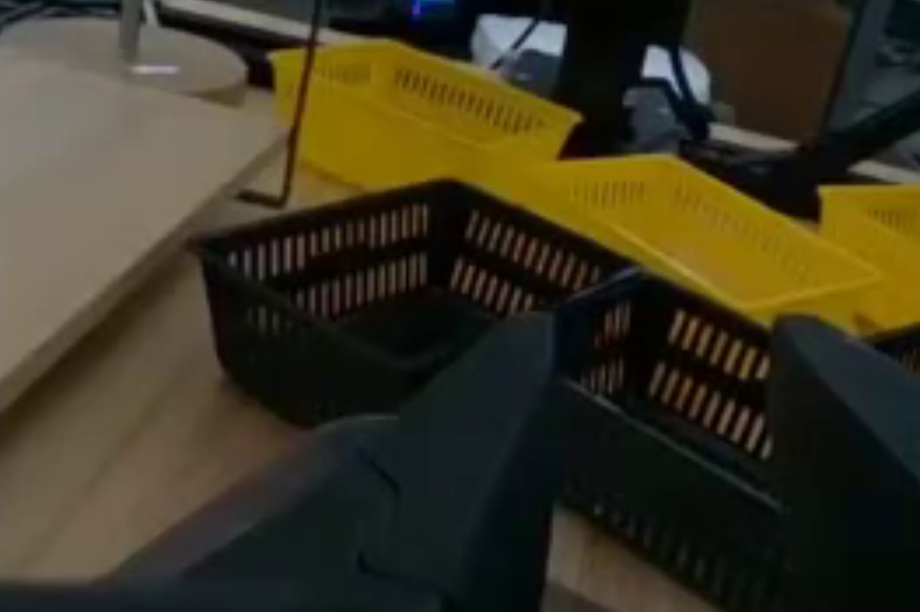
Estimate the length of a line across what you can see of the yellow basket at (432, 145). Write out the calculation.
Physical span ≈ 16.0 cm
Opposite edges: (306, 115), (571, 115)
Span in the image = 571 − 306 = 265 px
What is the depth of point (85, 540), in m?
0.33
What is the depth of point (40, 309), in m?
0.38
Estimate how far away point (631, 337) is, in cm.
48.9
